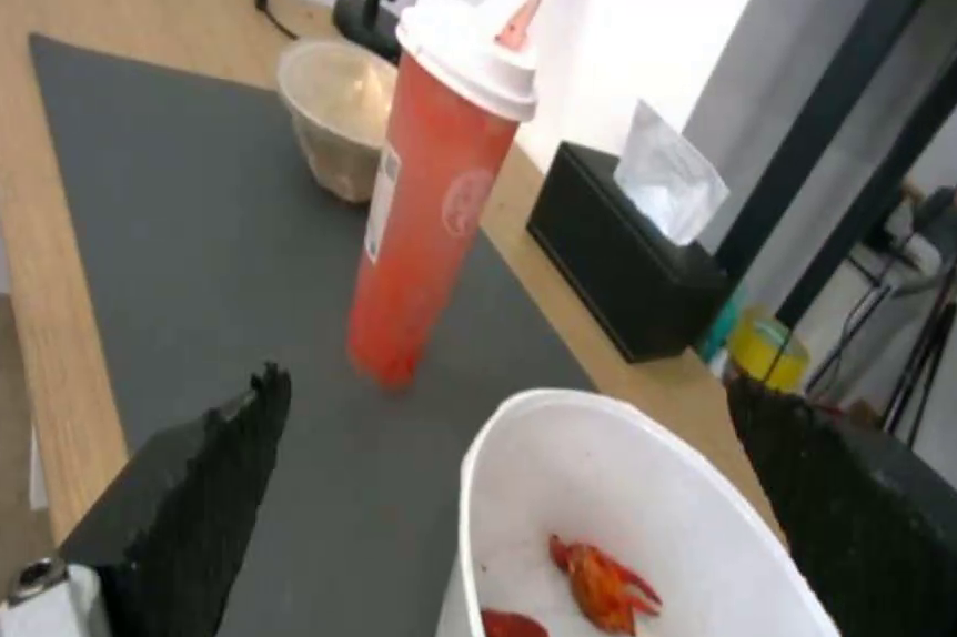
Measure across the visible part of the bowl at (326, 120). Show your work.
Real size ~ 14.3 cm
Opposite edges: (315, 179), (343, 42)
Size in pixels = sqrt((343 - 315)**2 + (179 - 42)**2) = 140 px
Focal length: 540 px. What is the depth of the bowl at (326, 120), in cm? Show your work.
Depth = focal length * real size / size in pixels = 540 * 14.3 / 140 = 55.2 cm
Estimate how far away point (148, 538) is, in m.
0.074
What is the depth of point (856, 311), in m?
1.516
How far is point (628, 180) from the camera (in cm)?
63.3
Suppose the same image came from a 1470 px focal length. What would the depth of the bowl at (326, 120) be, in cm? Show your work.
Depth = focal length * real size / size in pixels = 1470 * 14.3 / 140 = 150.2 cm
